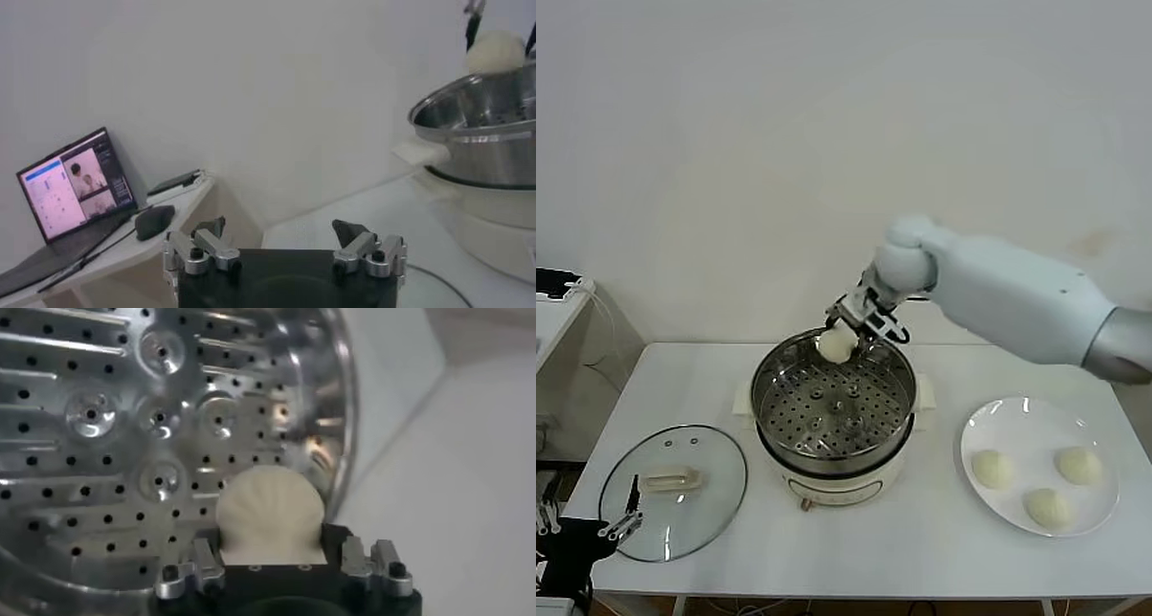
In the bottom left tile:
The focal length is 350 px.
Camera-to-point at [374, 360] range? Report lengths in inches. Round it. Answer: 23 inches
Between the point at [357, 487] and the point at [121, 580], what's the distance? Report lengths in inches. Round it. Answer: 17 inches
How far from the camera would you say the point at [121, 497] is? Report lengths in inches. Round it. Answer: 11 inches
Looking at this photo, what's the depth of the point at [339, 506]? Report lengths in inches. Round it. Answer: 12 inches
Who's closer to the camera, the point at [526, 319] or the point at [121, 580]? Answer: the point at [121, 580]
closest to cam between the point at [65, 406] and the point at [357, 487]? Answer: the point at [65, 406]
how far apart the point at [374, 360] and the point at [121, 497]
Report lengths in inches. Round it. Answer: 19 inches
